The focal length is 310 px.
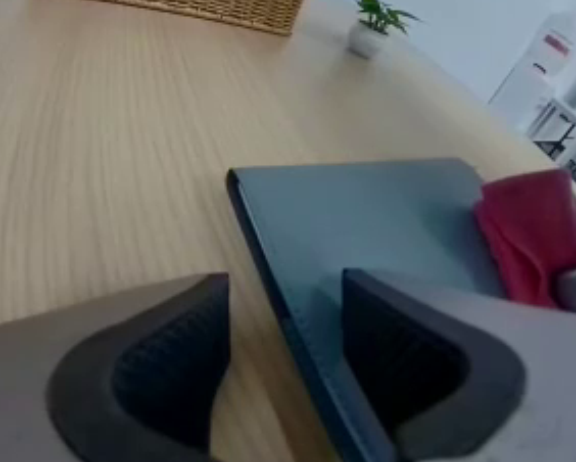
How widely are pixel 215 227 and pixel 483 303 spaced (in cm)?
10.8

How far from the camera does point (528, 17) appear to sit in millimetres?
1212

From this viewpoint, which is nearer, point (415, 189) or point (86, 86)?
point (86, 86)

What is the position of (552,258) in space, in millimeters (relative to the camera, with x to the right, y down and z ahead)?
(158, 29, 163)

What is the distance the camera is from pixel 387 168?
20.4 cm

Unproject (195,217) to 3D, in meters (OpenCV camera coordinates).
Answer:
(-0.042, -0.005, 0.141)

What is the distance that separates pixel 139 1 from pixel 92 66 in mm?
134

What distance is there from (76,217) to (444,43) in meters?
1.573

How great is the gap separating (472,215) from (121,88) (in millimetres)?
255

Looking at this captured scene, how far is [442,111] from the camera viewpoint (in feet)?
1.222

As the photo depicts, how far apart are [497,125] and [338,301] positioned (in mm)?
508

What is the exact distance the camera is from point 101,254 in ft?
0.373

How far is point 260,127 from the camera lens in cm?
19.7

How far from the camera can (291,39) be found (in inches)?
12.79

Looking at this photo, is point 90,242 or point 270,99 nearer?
point 90,242

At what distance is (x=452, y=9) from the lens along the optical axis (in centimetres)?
99.8

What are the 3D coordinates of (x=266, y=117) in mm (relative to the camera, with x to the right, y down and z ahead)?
(-15, -79, 208)

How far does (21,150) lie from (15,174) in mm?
16

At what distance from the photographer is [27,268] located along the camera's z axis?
0.320 feet

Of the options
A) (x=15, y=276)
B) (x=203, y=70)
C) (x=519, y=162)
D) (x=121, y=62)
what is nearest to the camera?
(x=15, y=276)

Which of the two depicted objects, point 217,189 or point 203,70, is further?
point 203,70

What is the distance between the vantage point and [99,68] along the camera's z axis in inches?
6.52

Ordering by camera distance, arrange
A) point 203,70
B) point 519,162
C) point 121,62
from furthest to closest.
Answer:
point 519,162, point 203,70, point 121,62
